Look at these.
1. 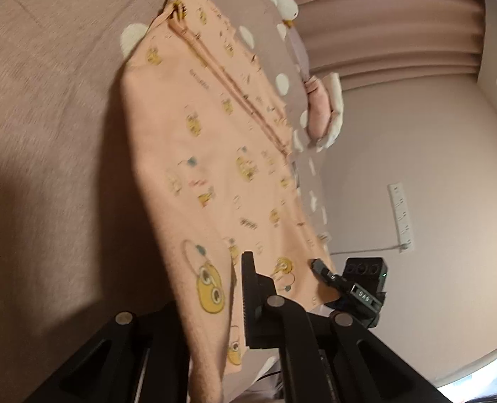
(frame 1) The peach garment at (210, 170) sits 0.188 m from the camera.
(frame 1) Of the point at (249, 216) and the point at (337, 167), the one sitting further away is the point at (337, 167).
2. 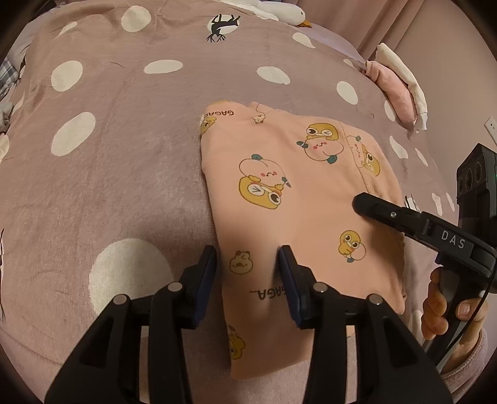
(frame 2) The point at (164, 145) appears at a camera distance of 0.163 m.
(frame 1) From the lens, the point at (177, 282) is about 0.079 m away.
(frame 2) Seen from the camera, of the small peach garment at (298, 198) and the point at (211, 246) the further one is the small peach garment at (298, 198).
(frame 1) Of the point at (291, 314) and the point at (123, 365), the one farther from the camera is the point at (291, 314).
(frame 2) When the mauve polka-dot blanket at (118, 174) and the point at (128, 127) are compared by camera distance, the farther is the point at (128, 127).
